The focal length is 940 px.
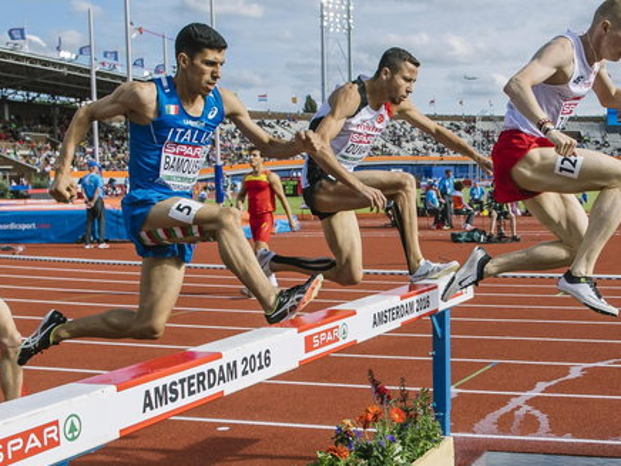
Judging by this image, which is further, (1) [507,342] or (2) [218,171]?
(2) [218,171]

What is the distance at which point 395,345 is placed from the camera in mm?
10204

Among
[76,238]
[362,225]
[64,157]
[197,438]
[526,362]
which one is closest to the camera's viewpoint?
[64,157]

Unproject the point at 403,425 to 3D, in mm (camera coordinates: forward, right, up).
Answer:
(5510, 554, -1141)

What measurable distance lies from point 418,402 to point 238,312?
283 inches

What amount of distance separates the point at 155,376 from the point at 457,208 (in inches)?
1300

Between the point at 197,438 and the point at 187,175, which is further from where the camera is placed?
the point at 197,438

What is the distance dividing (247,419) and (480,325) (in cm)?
497

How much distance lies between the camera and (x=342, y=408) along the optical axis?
744 centimetres

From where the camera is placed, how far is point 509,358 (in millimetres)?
9320

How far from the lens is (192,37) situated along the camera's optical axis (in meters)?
4.49

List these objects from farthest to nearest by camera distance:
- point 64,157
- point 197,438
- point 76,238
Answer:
point 76,238
point 197,438
point 64,157

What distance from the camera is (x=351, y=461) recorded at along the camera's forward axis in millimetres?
4867

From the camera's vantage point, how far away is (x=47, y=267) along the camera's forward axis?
739 inches

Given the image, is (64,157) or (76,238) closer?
(64,157)

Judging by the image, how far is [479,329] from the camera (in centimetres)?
1111

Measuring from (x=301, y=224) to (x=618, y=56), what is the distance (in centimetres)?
2783

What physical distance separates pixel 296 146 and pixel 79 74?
55598 millimetres

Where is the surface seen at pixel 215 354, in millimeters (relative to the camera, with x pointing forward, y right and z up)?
(3524, -355, -455)

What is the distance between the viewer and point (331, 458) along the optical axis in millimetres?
4810

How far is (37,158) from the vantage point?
56.6m

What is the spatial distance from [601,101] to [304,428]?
10.2 ft

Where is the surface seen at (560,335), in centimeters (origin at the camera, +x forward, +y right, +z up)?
(1053, 283, -116)
